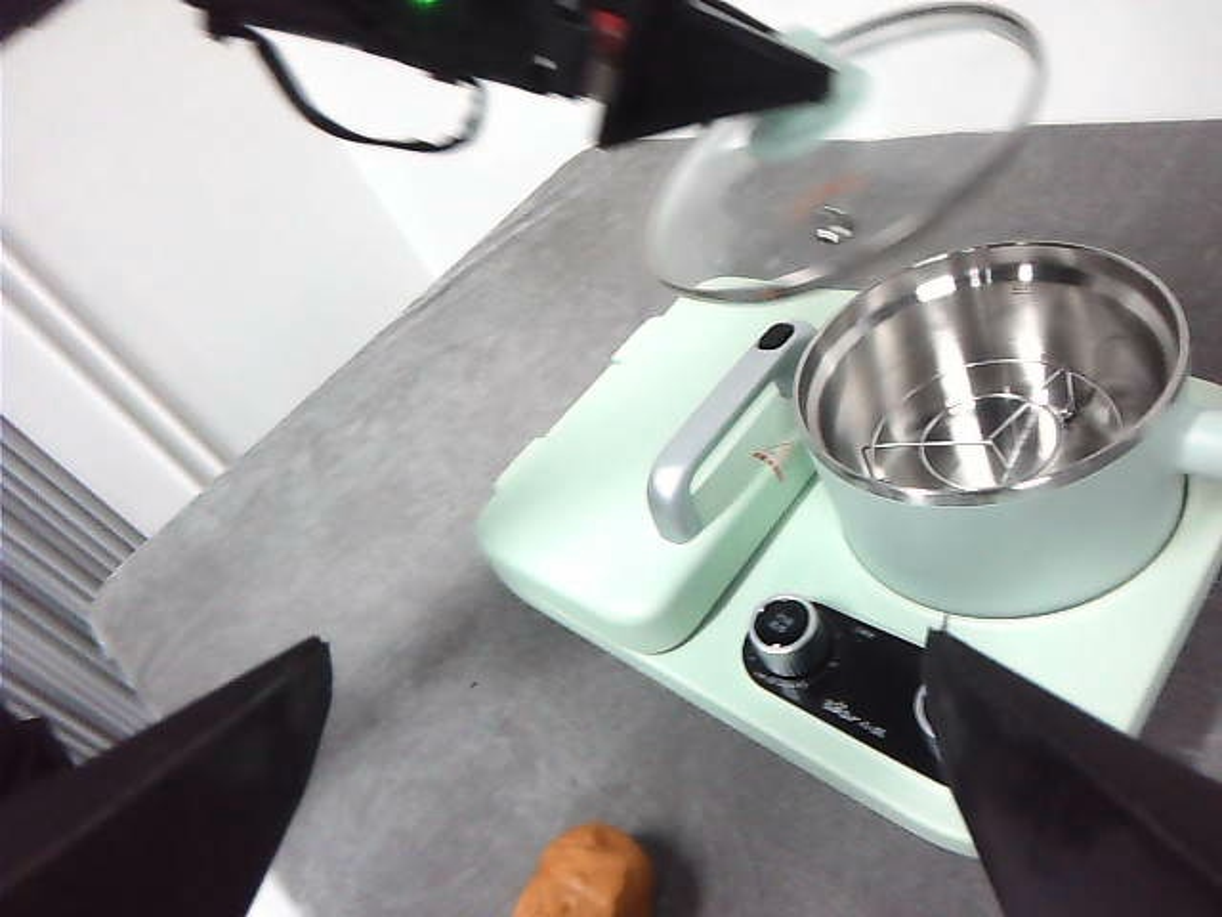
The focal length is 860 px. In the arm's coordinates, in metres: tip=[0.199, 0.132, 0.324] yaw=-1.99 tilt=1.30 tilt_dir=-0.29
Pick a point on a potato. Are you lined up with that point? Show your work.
Potato: at (583, 877)
Spot straight below the gripper: below the image
Error right in the image ≈ -0.136 m
Error up in the image ≈ 0.105 m
Image right, in the arm's axes = (cos(yaw), sin(yaw)) = (cos(-1.99), sin(-1.99)) = (-0.407, -0.913)
Image up, in the arm's axes = (-sin(yaw), cos(yaw)) = (0.913, -0.407)
Move = error right × image right + error up × image up = -0.136 × (-0.407, -0.913) + 0.105 × (0.913, -0.407) = (0.151, 0.081) m
Target = tip + move = (0.199, 0.132) + (0.151, 0.081) = (0.350, 0.213) m
Distance to move = √(0.151² + 0.081²) = 0.171 m
Lined up (within 0.02 m)? 0.171 ≥ 0.02, so no
